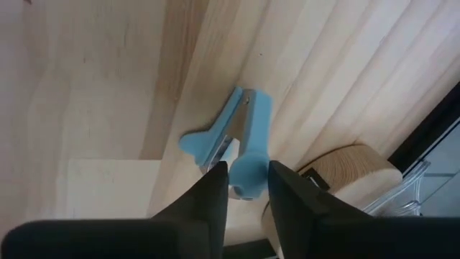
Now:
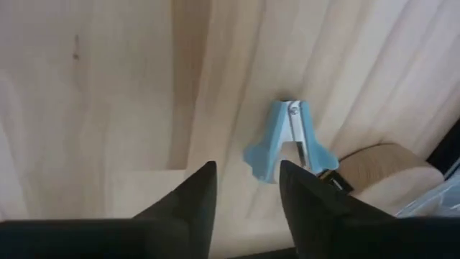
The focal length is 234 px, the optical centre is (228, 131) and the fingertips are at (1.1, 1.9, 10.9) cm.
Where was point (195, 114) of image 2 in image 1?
[180, 99]
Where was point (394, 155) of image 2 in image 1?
[365, 157]
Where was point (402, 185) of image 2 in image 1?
[368, 186]
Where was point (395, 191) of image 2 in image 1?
[362, 191]
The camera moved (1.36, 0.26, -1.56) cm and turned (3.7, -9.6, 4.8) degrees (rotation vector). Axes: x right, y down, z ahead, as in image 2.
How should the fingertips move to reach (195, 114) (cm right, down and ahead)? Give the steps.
Match in image 1: (180, 99)
Lens distortion: small
Without the rotation = (180, 99) rotated by (-3.7, 9.6, -4.8) degrees = (218, 117)
Parallax in x = 218 - 195 = 23 px
Pixels from centre = 218 - 228 = -10 px
Depth = (focal length · move right - pixels from centre · move ahead) / parallax = (234 · 1.36 - (-10) · (-1.56)) / 23 = (318.24 - 15.6) / 23 = 302.64 / 23 = 13.2 cm
Right of the camera = (x - centre x) · depth / focal length = (195 - 228) · 13.2 / 234 = -1.9 cm
Down from the camera = (y - centre y) · depth / focal length = (114 - 131) · 13.2 / 234 = -1.0 cm
Offset = (right, down, depth) - fingertips = (-1.9, -1.0, 13.2) - (1.1, 1.9, 10.9) = (-3.0, -2.9, 2.3) cm
Would closing now pinch that exact spot? no
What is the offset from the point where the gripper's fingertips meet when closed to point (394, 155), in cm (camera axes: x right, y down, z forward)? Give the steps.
Match in image 1: (365, 157)
Lens distortion: small
Without the rotation = (365, 157) rotated by (-3.7, 9.6, -4.8) degrees = (428, 162)
Parallax in x = 428 - 394 = 34 px
Pixels from centre = 428 - 228 = 200 px
Depth = (focal length · move right - pixels from centre · move ahead) / parallax = (234 · 1.36 - 200 · (-1.56)) / 34 = (318.24 - (-312)) / 34 = 630.24 / 34 = 18.5 cm
Right of the camera ≈ 13.3 cm
Down from the camera ≈ 1.9 cm
Offset = (right, down, depth) - fingertips = (13.3, 1.9, 18.5) - (1.1, 1.9, 10.9) = (12.2, 0.0, 7.6) cm
Would closing now pinch that exact spot? no
